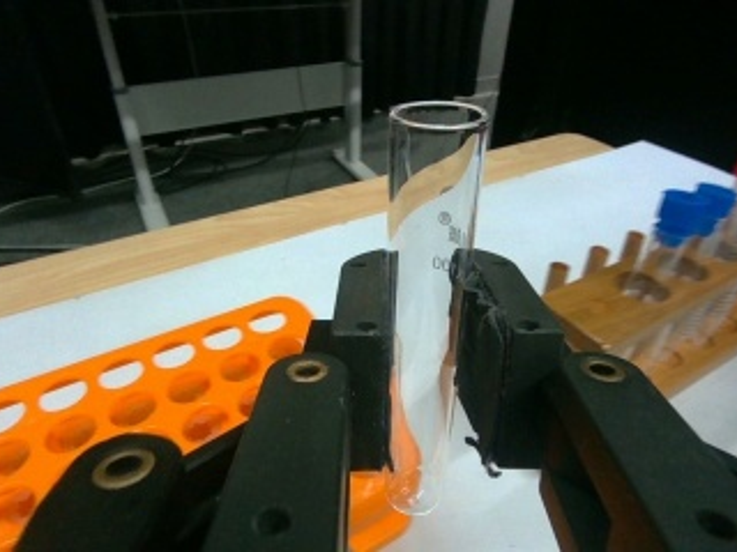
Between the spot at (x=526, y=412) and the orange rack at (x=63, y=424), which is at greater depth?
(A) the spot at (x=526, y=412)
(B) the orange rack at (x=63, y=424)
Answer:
(B) the orange rack at (x=63, y=424)
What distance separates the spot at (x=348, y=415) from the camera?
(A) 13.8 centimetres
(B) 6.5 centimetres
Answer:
(B) 6.5 centimetres
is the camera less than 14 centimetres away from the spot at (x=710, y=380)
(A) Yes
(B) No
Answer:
(B) No
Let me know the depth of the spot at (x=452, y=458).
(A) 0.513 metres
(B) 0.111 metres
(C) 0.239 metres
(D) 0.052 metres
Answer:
(C) 0.239 metres
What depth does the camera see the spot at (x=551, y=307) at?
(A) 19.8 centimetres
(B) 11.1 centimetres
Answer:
(A) 19.8 centimetres
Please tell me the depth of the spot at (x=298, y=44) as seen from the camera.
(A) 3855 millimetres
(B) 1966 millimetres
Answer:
(B) 1966 millimetres
